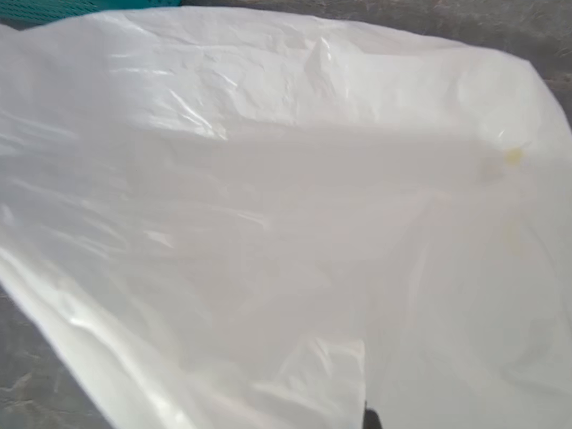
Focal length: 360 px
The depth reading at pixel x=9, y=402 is 400 mm.
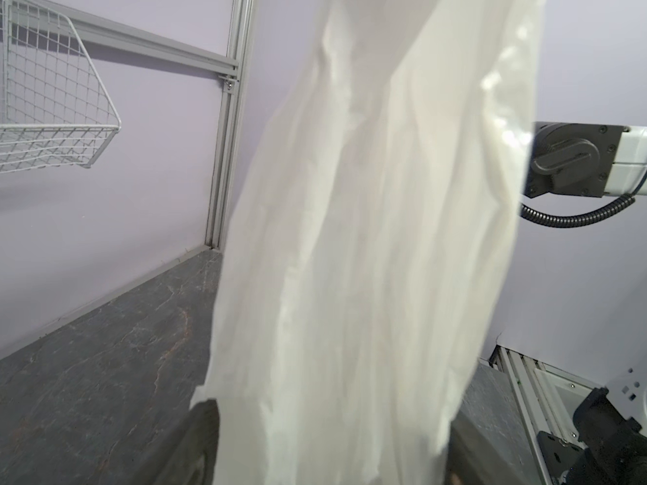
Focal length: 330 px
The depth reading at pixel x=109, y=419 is 387 mm.
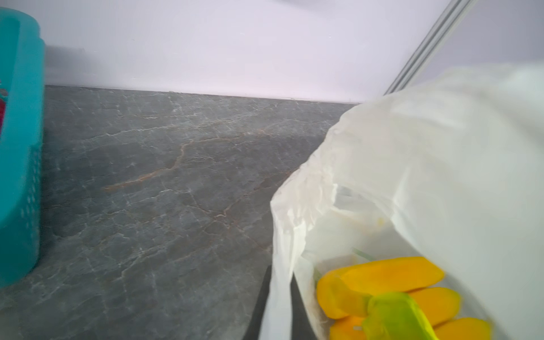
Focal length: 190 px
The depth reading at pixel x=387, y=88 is 650 mm.
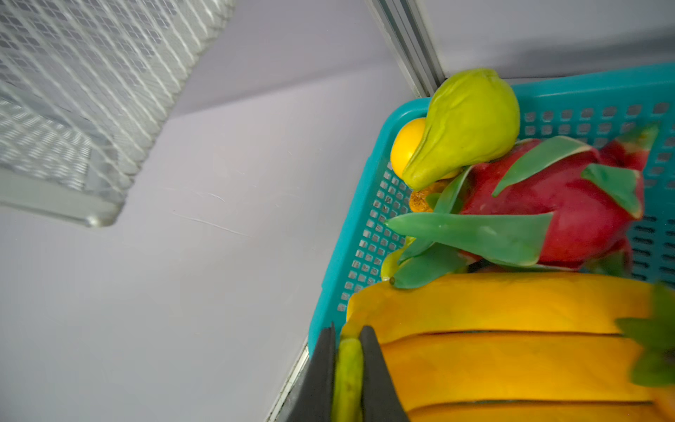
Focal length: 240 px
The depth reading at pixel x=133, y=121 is 72 mm.
